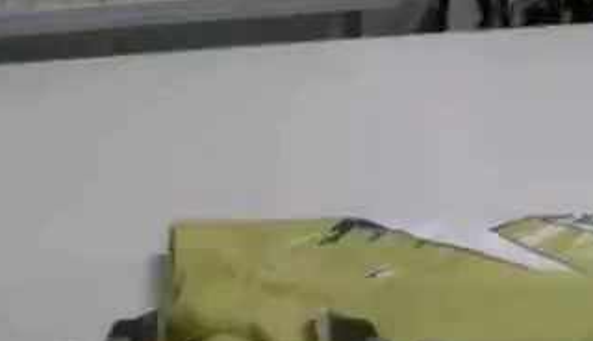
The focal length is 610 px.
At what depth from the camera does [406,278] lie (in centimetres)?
24.5

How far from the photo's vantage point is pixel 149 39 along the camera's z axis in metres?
1.270

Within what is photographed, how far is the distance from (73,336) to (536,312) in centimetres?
17.1

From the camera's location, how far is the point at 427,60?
0.506m

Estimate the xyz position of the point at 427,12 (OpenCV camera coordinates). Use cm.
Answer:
(18.3, -22.8, 92.3)

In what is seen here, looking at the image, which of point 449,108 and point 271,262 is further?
point 449,108

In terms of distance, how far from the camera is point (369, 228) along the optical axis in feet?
0.898

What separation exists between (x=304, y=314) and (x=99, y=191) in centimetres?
15.8

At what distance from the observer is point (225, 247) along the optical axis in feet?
0.820

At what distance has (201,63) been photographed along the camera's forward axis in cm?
50.3

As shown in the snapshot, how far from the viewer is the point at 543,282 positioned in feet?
0.813

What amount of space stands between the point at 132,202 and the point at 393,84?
225mm

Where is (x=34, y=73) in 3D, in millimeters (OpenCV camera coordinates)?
(-220, -82, 488)

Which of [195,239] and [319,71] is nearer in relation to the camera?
[195,239]

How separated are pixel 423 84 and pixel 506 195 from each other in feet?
0.497

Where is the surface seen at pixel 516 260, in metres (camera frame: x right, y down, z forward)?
(0.088, 0.037, 0.266)

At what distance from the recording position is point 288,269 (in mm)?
244

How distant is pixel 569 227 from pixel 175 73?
1.014 feet

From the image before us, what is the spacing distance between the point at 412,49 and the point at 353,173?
218 millimetres

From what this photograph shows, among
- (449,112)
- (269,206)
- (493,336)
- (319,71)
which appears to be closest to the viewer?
(493,336)

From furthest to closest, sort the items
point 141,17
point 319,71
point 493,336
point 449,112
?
point 141,17 > point 319,71 > point 449,112 > point 493,336

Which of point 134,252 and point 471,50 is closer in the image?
point 134,252

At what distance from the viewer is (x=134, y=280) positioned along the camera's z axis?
260 mm
